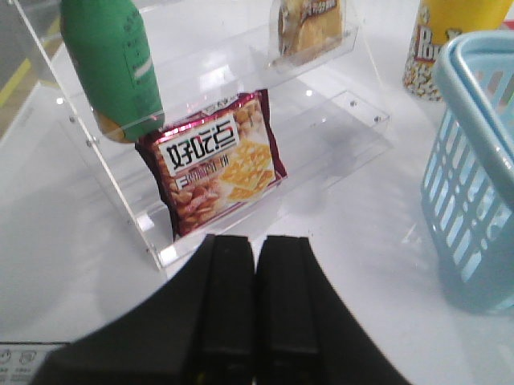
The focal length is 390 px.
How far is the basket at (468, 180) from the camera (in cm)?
36.0
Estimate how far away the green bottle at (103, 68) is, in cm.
32.7
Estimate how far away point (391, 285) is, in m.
0.395
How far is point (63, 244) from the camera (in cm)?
42.8
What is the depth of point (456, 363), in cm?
34.5
